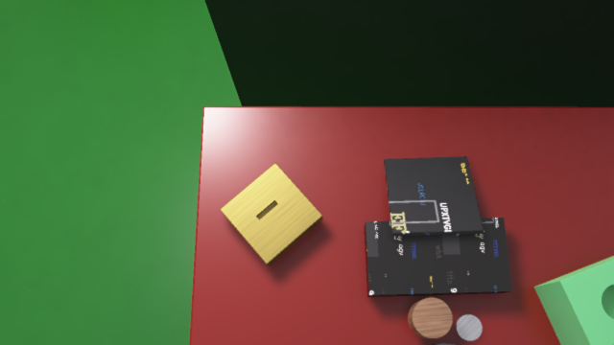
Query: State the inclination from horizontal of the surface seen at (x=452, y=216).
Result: Around 22 degrees.
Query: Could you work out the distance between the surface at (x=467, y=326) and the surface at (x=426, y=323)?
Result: Around 4.6 cm.
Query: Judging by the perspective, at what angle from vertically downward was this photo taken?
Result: Around 15 degrees.
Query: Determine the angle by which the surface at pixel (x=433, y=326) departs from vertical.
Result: Around 90 degrees.
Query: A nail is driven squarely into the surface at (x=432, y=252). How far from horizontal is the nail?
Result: Around 90 degrees.
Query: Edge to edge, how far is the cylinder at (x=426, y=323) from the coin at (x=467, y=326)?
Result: Around 0.9 cm.
